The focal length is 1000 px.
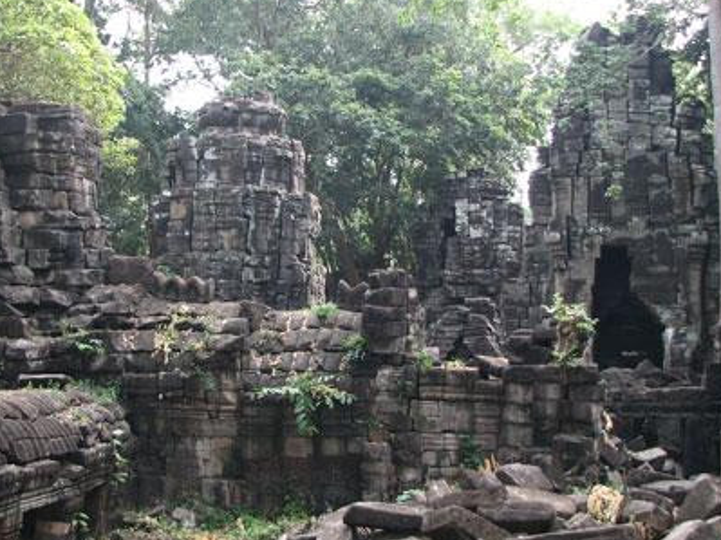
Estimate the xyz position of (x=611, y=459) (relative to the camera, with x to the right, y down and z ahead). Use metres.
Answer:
(2.88, 2.18, 11.59)

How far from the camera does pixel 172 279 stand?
14.1m

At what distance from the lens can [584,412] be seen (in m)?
11.8

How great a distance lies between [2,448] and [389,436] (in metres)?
4.85

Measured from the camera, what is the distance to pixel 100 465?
10824 mm

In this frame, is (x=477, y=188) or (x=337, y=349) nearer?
(x=337, y=349)

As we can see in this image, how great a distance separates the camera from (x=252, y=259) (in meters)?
21.8

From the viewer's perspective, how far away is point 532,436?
38.7 feet

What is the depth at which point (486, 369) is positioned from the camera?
40.0ft

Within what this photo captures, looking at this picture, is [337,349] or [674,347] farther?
[674,347]

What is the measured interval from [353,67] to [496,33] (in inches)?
193

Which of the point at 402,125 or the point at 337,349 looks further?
the point at 402,125

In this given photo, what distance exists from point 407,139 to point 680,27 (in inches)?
371

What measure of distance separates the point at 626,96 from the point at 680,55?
1.49 m

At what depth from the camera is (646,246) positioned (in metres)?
20.9

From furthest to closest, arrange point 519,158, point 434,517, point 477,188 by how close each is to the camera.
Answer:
point 519,158
point 477,188
point 434,517

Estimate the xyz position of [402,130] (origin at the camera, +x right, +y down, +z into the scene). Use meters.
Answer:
(1.20, -4.03, 29.02)

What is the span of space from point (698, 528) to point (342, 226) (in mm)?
25495

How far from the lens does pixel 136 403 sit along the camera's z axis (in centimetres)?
1266

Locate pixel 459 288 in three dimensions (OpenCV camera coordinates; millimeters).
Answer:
(2655, 481, 26862)

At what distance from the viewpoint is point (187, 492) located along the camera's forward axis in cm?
1244

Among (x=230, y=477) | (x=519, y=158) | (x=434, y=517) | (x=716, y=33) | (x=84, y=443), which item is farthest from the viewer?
(x=519, y=158)

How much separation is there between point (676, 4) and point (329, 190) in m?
12.1
